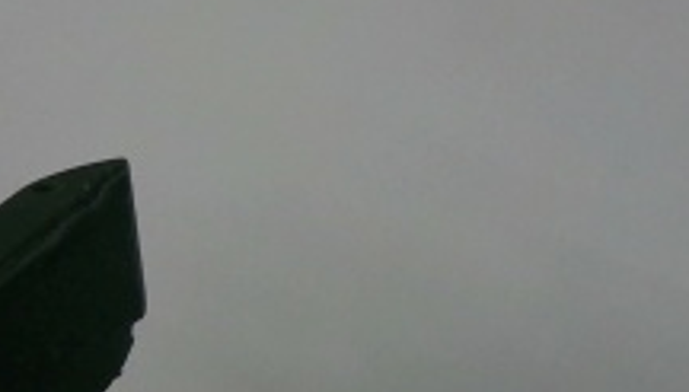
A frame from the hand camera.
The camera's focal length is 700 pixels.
Measure the surface at 240,84 to the surface at 314,189, straight line. -> 0.050 m.
how far between the surface at 161,342 and the surface at 633,266 -> 0.114 m.
Find the distance between the surface at 208,17 and the camera. -> 0.244 m.
At what distance from the camera does the surface at 240,84 appear? -> 0.221 m.
Where along the depth axis is the surface at 161,342, counting from the camera? -> 0.168 m.
